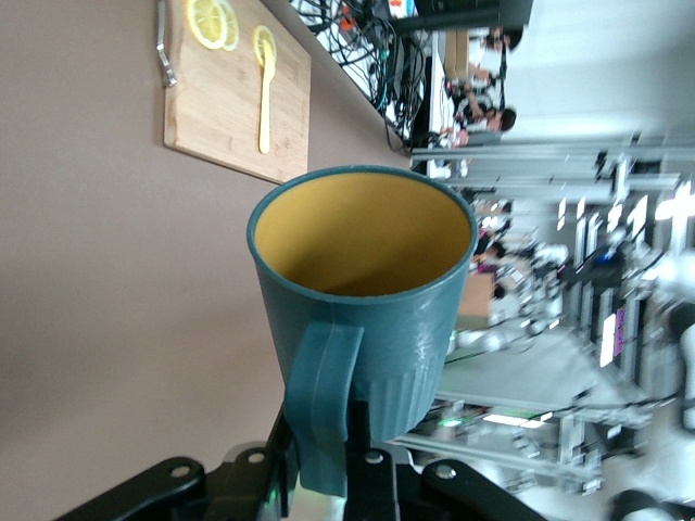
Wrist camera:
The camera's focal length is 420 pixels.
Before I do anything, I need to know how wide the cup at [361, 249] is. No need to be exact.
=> around 7 centimeters
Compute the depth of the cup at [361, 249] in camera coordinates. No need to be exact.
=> around 19 centimeters
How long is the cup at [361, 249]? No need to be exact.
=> around 11 centimeters
